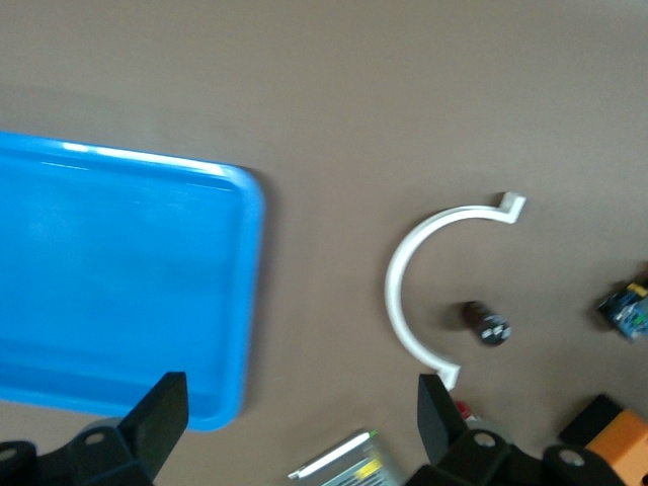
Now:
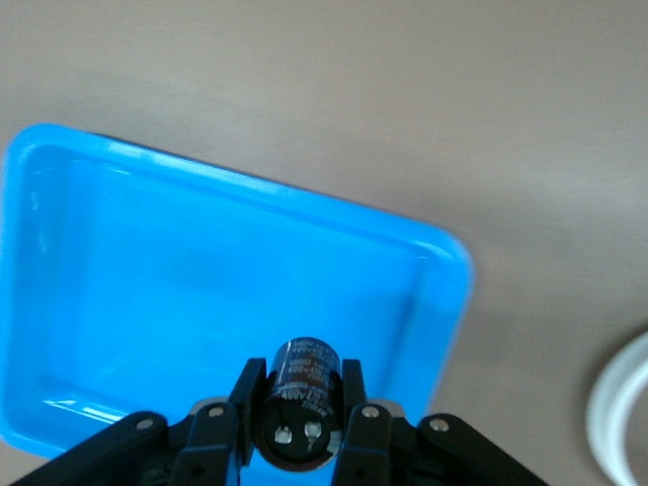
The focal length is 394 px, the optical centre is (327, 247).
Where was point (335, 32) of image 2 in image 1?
[138, 29]
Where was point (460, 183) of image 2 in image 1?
[251, 132]
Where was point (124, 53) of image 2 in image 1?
out of view
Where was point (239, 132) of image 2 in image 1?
[80, 113]
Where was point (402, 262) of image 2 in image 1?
[220, 199]
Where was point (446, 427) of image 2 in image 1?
on the gripper
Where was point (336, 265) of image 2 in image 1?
[171, 208]
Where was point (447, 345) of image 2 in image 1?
[254, 255]
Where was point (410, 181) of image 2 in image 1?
[214, 135]
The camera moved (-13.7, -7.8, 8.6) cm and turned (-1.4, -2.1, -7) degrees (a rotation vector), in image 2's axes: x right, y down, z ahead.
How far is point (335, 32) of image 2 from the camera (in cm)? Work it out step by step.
Same point in image 1: (138, 29)
Lens distortion: small
Corrected for the turn = (138, 29) rotated by (1.4, 2.1, 7) degrees = (181, -1)
Parallax in x = 181 - 335 = -154 px
Pixels from centre = 181 - 327 = -146 px
Depth = (focal length × move right - pixels from centre × move ahead) / parallax = (394 × (-13.7) - (-146) × 8.6) / (-154) = (-5397.8 - (-1255.6)) / (-154) = -4142.2 / (-154) = 26.9 cm
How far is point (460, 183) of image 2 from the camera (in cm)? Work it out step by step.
Same point in image 1: (251, 132)
Lens distortion: small
Corrected for the turn = (251, 132) rotated by (1.4, 2.1, 7) degrees = (280, 115)
Parallax in x = 280 - 460 = -180 px
Pixels from centre = 280 - 327 = -47 px
Depth = (focal length × move right - pixels from centre × move ahead) / parallax = (394 × (-13.7) - (-47) × 8.6) / (-180) = (-5397.8 - (-404.2)) / (-180) = -4993.6 / (-180) = 27.7 cm
